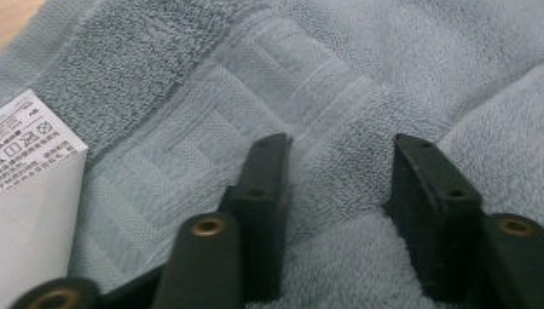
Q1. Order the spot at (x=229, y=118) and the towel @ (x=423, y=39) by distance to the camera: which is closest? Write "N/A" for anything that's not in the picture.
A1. spot at (x=229, y=118)

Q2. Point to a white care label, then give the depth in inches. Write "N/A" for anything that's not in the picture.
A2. (x=12, y=146), 4.2 inches

